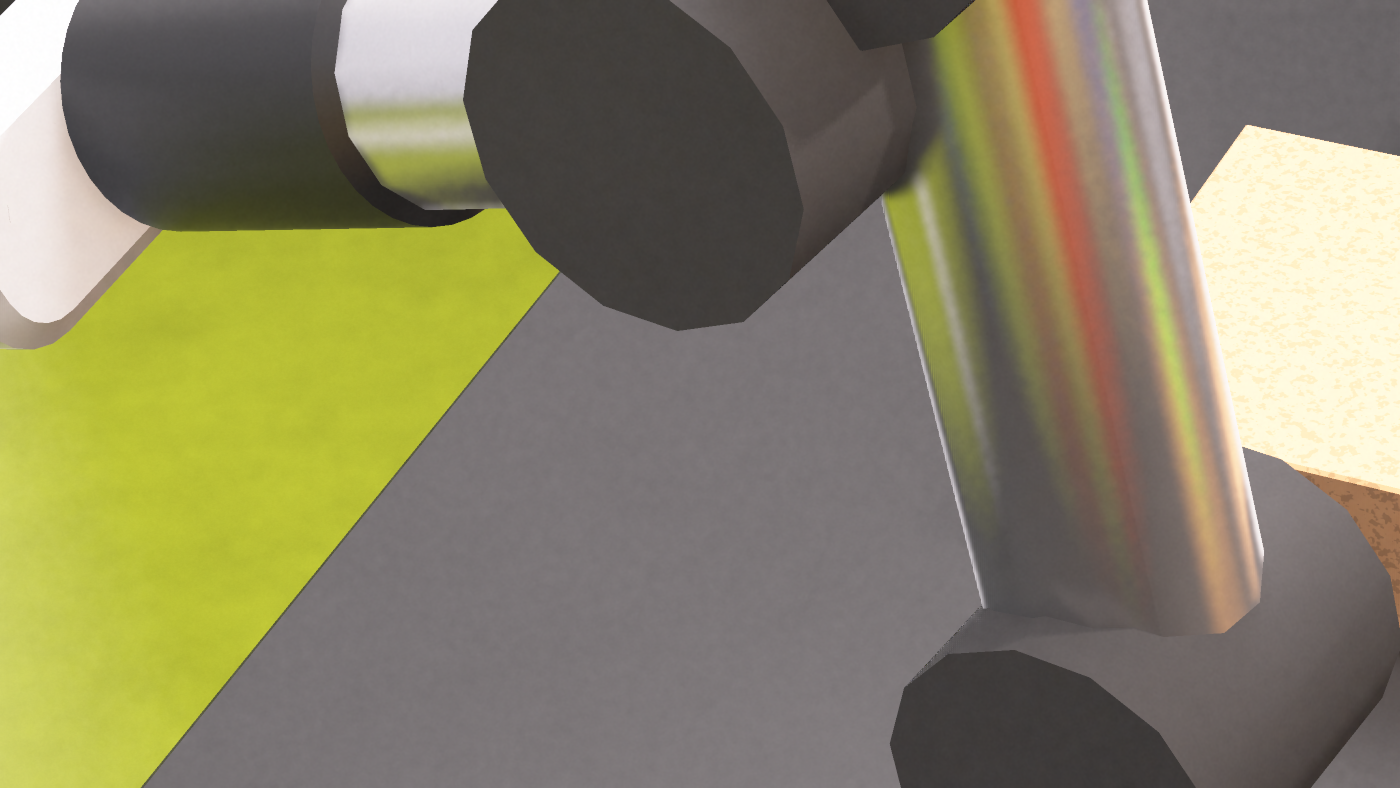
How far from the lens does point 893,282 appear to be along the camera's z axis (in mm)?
1009

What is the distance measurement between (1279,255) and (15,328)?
33.0cm

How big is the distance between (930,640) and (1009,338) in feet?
0.843

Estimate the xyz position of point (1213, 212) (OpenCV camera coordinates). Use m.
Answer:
(0.117, -0.041, 0.960)

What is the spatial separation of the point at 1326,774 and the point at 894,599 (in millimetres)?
106

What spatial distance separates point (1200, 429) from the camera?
2.178 feet

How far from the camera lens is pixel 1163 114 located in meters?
0.648

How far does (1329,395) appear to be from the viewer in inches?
35.43

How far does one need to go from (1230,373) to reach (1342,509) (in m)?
0.207

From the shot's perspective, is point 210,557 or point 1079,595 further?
point 210,557

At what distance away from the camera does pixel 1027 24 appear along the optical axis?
2.042 ft

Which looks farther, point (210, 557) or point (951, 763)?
point (210, 557)

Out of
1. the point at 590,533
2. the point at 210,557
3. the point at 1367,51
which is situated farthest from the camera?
the point at 210,557

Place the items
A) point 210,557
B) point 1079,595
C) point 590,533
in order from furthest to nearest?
point 210,557 → point 590,533 → point 1079,595

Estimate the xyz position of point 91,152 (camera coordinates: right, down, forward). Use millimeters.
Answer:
(-105, -42, 726)

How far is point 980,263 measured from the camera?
2.110 ft

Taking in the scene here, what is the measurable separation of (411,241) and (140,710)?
402 mm

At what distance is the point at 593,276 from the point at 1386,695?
29.1cm

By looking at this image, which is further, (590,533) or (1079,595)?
(590,533)

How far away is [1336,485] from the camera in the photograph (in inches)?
34.56

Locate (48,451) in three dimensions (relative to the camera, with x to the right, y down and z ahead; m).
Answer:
(-0.330, 0.029, 2.140)

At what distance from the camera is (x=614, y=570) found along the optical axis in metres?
0.924

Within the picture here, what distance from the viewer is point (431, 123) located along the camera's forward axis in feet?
2.191
